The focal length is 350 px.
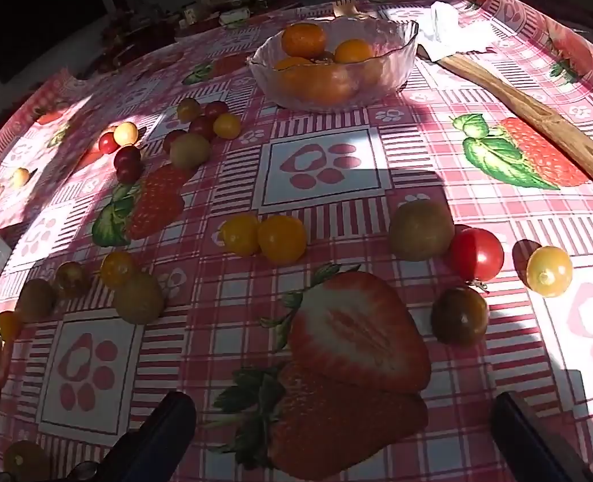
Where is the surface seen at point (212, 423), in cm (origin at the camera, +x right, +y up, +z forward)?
(-3.4, -6.8, 11.9)

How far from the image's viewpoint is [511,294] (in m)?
0.124

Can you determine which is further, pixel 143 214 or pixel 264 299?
pixel 143 214

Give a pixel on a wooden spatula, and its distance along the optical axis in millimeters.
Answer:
(539, 122), 183 millimeters

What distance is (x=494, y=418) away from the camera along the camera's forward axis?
0.088 metres

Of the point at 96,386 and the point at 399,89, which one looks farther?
the point at 399,89

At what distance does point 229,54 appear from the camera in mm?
417

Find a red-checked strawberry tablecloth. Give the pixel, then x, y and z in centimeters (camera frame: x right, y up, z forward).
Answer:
(328,168), at (1.7, 4.2, 19.9)

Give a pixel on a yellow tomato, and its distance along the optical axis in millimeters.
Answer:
(549, 271), 112 millimeters

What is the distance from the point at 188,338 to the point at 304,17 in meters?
0.524

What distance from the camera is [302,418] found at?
0.369 feet

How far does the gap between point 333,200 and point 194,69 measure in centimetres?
34.4

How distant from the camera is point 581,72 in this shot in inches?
7.83

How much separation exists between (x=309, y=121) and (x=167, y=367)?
0.600ft

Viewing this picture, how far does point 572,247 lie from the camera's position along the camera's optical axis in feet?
0.423

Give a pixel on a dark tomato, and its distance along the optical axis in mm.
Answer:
[459, 315], 107 mm

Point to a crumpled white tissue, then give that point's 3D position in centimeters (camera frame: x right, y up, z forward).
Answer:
(456, 28), at (13.9, 20.8, 26.3)

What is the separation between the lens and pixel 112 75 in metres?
0.574

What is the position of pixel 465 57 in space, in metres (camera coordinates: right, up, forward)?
(0.146, 0.176, 0.265)

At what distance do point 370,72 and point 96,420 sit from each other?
0.240 metres

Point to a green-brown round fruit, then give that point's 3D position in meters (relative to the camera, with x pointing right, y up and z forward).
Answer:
(420, 229), at (0.048, 0.005, 0.131)

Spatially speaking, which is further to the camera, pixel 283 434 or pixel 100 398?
pixel 100 398

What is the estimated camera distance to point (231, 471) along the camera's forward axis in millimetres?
105
